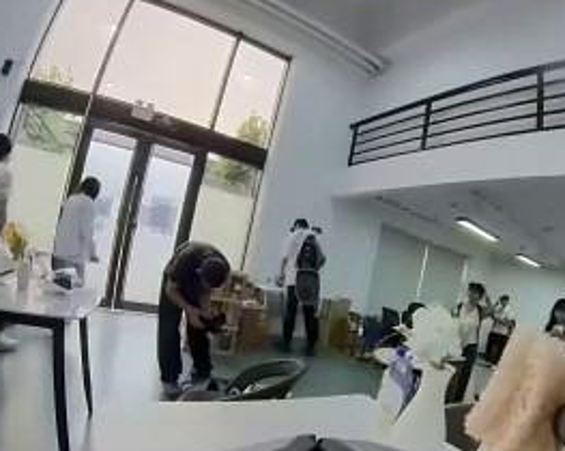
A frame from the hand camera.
<question>distance from camera to the sponge near (531,402)? Report lengths in m.</question>
<answer>0.13 meters</answer>
<question>Which is nearer to the camera, would you say: point (168,327) or point (319,11)?</question>
<answer>point (168,327)</answer>
<question>closest to cam between point (82,106) and point (368,125)?</question>
<answer>point (82,106)</answer>
<question>Could you estimate how far point (368,306) is from the camera? Report lengths in m.</question>
<answer>5.68 meters</answer>
<question>Compute the depth of point (142,121) in camera coordinates. Report lengths in m.</question>
<answer>4.45 meters</answer>
